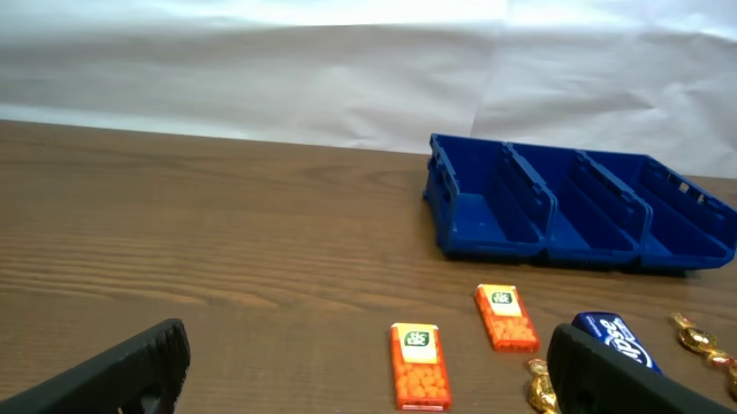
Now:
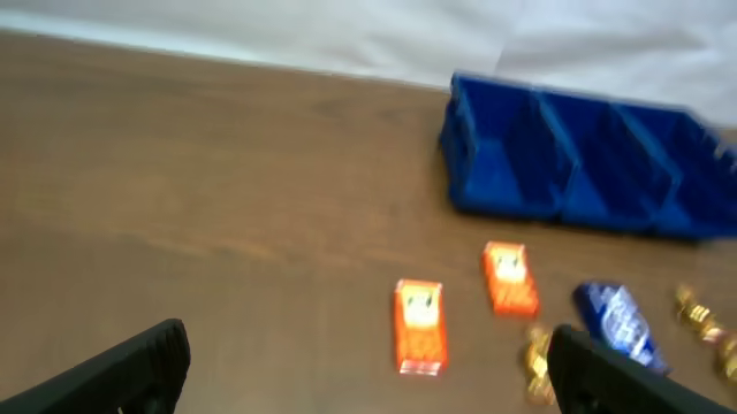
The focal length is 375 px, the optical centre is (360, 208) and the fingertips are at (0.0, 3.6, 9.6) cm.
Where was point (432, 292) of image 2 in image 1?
[429, 328]
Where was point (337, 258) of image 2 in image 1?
[331, 304]
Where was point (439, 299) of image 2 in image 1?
[436, 335]
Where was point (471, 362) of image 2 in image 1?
[477, 399]
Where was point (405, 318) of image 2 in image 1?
[403, 355]
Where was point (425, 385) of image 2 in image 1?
out of view
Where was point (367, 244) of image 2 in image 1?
[361, 290]
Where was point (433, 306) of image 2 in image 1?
[431, 342]
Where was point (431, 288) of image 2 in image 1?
[427, 324]
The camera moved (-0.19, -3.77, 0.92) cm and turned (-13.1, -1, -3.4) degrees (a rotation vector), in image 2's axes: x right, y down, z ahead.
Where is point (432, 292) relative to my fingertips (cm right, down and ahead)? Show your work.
Match in image 1: (429, 328)
Lens distortion: small
With the camera's turn undone = (429, 328) rotated by (13.1, 1, 3.4) degrees = (428, 243)
Disparity in y = 243 - 292 = -49 px
Pixels from centre = 243 - 208 = 35 px
Depth = (focal length · move down - pixels from centre · move ahead) / disparity = (375 · (-3.77) - 35 · 0.92) / (-49) = (-1413.75 - 32.2) / (-49) = -1445.95 / (-49) = 29.5 cm
Right of the camera = (x - centre x) · depth / focal length = (432 - 360) · 29.5 / 375 = 5.7 cm
Down from the camera = (y - centre y) · depth / focal length = (292 - 208) · 29.5 / 375 = 6.6 cm
Offset = (right, down, depth) - fingertips = (5.7, 6.6, 29.5) - (0.0, 3.6, 9.6) = (5.7, 3.0, 19.9) cm
Would closing now pinch that exact spot? no
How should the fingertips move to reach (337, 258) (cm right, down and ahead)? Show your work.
Match in image 1: (331, 304)
Lens distortion: small
With the camera's turn undone = (331, 304) rotated by (13.1, 1, 3.4) degrees = (335, 215)
Disparity in y = 215 - 258 = -43 px
Pixels from centre = 215 - 208 = 7 px
Depth = (focal length · move down - pixels from centre · move ahead) / disparity = (375 · (-3.77) - 7 · 0.92) / (-43) = (-1413.75 - 6.44) / (-43) = -1420.19 / (-43) = 33.0 cm
Right of the camera = (x - centre x) · depth / focal length = (337 - 360) · 33.0 / 375 = -2.0 cm
Down from the camera = (y - centre y) · depth / focal length = (258 - 208) · 33.0 / 375 = 4.4 cm
Offset = (right, down, depth) - fingertips = (-2.0, 4.4, 33.0) - (0.0, 3.6, 9.6) = (-2.0, 0.8, 23.4) cm
Would closing now pinch that exact spot? no
